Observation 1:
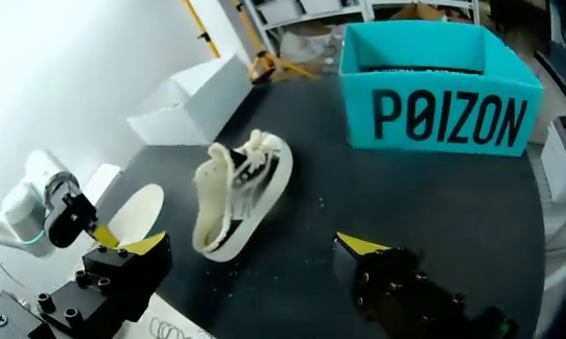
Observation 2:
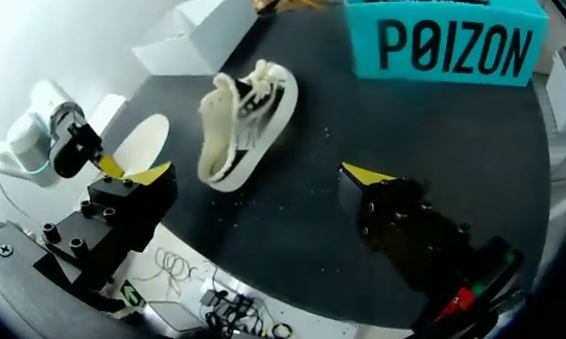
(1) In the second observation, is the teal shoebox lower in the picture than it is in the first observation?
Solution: no
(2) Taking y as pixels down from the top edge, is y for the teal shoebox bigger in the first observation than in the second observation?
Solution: yes
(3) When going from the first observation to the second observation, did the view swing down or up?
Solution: down
